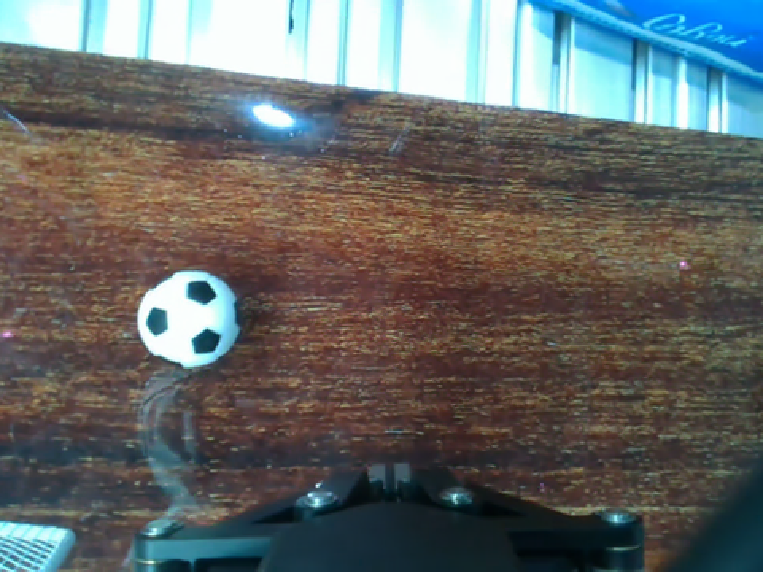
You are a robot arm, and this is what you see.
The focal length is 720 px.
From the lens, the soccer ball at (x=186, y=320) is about 10in away.
